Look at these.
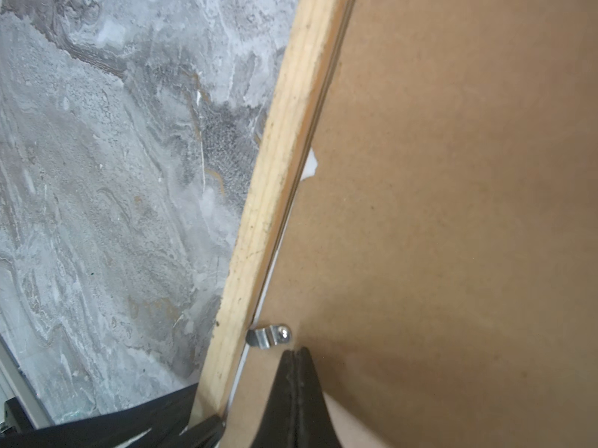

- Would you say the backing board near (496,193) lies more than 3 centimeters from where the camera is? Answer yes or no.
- Yes
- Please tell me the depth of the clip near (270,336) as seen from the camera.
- 10 centimeters
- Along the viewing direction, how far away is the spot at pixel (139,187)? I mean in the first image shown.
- 16 centimeters
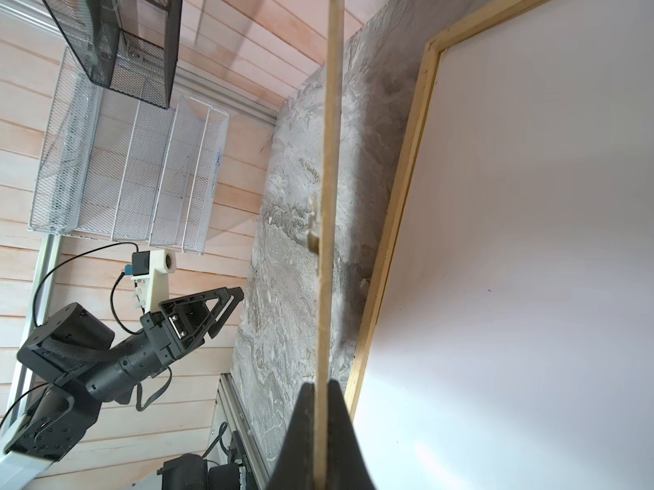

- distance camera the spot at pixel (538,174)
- 20 centimeters
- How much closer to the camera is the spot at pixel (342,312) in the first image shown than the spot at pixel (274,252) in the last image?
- 51 centimeters
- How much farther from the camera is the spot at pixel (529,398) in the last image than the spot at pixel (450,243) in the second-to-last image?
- 11 centimeters
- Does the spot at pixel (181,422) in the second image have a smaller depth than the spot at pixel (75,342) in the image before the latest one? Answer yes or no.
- No
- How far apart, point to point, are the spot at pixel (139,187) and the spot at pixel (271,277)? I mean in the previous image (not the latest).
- 12 centimeters
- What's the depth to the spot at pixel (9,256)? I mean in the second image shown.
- 56 centimeters
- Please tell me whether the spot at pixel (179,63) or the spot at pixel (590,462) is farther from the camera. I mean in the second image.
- The spot at pixel (179,63)
